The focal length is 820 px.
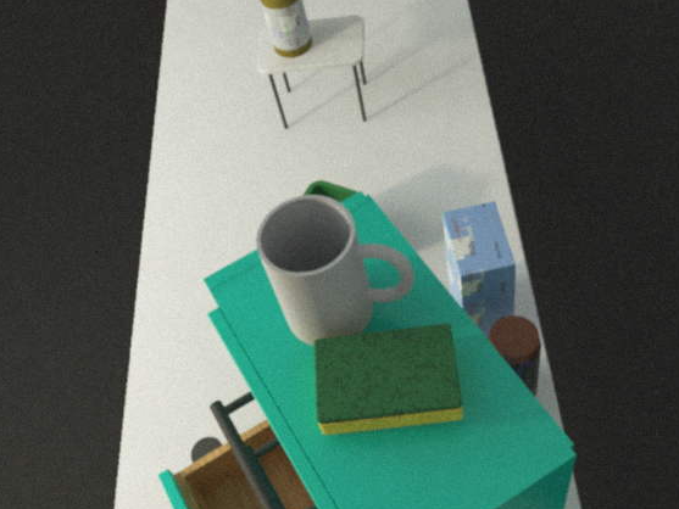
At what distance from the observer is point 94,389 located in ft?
5.971

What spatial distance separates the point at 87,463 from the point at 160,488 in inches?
30.90

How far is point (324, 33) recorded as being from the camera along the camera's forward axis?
124.3cm

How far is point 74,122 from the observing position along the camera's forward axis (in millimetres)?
2325

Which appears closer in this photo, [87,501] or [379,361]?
[379,361]

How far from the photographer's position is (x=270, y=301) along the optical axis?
0.651m

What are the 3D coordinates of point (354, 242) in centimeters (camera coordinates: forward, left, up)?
(55.1, -1.0, 0.8)

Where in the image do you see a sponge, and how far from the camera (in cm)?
(387, 379), 56.7 cm

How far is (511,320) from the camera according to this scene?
2.999ft

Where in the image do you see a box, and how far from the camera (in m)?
(479, 263), 0.924 m

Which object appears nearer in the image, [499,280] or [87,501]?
[499,280]

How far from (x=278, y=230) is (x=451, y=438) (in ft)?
0.625

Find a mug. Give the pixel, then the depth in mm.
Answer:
(334,286), 557 mm

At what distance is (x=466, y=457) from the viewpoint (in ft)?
1.816

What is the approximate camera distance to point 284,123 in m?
1.319

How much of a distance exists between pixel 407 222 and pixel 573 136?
98.6 cm

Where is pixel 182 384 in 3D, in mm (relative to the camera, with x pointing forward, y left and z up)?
(1093, 210, -173)

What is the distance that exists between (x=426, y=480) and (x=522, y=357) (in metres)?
0.369

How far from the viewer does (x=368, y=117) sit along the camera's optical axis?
1.316 metres
